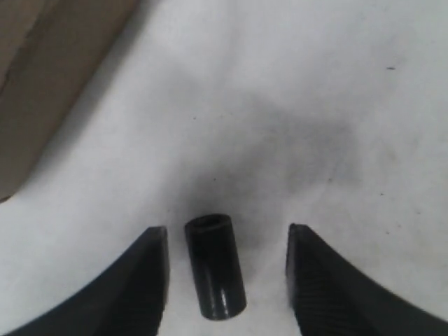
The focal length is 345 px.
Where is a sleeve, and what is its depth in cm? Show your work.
Position in the image: (215, 269)
Edges: (206, 215), (226, 319)
Apparent size = √((226 - 206)² + (319 - 215)²) = 106 px
Real size ≈ 3.6 cm
Depth = focal length · real size / apparent size = 345 · 3.6 / 106 = 11.7 cm
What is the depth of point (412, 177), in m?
0.139
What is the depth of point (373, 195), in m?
0.138
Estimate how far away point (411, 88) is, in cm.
13.5
